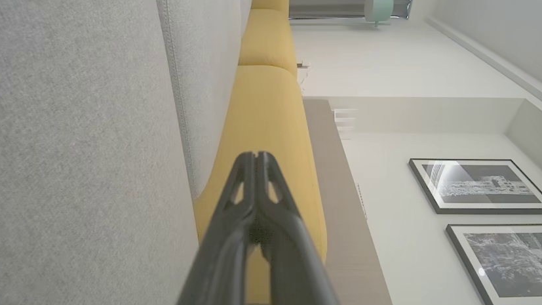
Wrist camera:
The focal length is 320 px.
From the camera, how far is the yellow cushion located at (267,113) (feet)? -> 4.2 feet
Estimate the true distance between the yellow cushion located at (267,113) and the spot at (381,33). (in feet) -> 8.1 feet
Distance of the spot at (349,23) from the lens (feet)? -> 11.4 feet
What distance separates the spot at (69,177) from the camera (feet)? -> 0.6 feet
